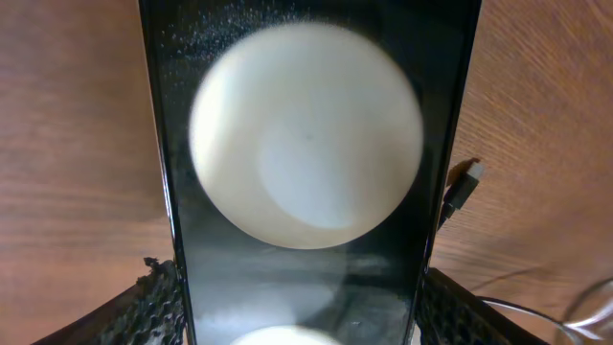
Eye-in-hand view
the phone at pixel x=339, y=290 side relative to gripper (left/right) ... right
